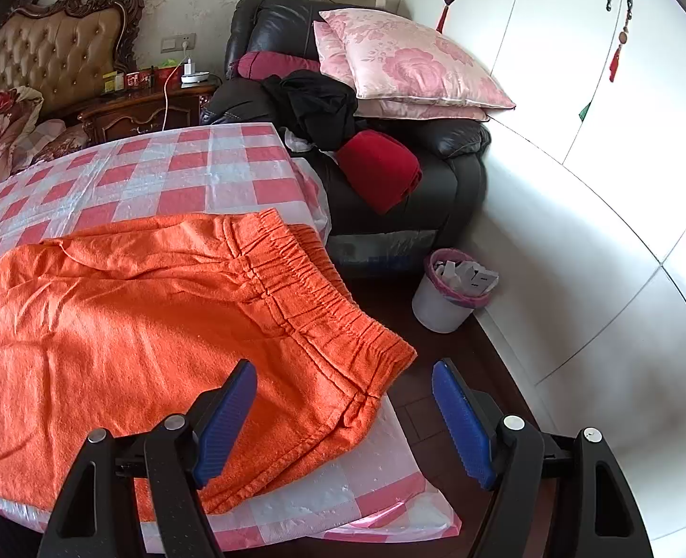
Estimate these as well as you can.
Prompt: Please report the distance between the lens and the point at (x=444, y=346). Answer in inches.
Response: I'd estimate 38.3 in.

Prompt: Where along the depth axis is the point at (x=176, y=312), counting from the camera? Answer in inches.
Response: About 6.6 in.

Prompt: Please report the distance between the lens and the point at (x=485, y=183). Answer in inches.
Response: About 35.8 in.

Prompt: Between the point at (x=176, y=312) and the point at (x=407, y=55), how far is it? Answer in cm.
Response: That's roughly 84.6 cm.

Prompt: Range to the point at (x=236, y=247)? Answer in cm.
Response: About 20.4 cm.

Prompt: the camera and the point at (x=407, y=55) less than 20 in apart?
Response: Nope.

